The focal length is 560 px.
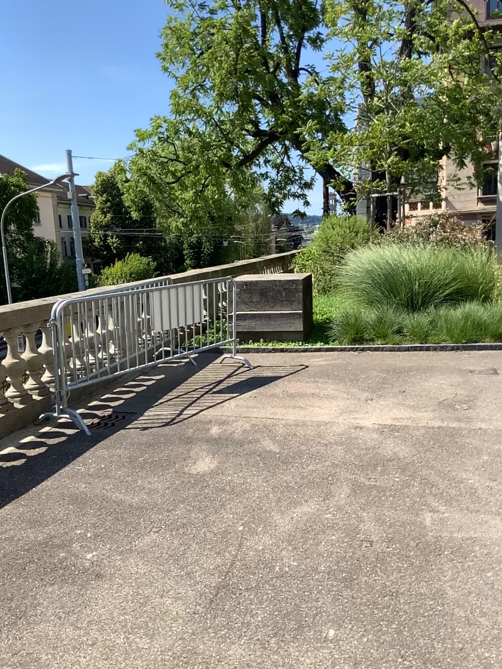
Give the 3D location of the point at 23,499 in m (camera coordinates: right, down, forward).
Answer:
(-1.44, 1.09, 3.54)

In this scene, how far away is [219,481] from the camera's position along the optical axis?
362cm

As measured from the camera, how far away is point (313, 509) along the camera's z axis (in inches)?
124

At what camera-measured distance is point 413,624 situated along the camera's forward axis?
216 centimetres

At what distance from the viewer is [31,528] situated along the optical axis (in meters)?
3.16

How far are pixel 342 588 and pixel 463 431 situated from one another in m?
2.06

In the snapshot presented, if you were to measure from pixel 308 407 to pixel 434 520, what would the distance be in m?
2.13

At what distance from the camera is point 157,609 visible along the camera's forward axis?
236 centimetres

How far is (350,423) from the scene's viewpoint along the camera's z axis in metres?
4.47

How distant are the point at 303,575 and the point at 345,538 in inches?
14.7

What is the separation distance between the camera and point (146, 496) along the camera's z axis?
346cm

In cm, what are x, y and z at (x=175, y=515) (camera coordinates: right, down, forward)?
(-43, 108, 320)

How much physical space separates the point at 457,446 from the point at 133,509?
220cm

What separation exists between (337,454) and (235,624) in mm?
1796

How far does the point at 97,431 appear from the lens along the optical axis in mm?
4750

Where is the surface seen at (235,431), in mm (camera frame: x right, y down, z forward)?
(-119, 852, 4547)

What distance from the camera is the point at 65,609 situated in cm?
240
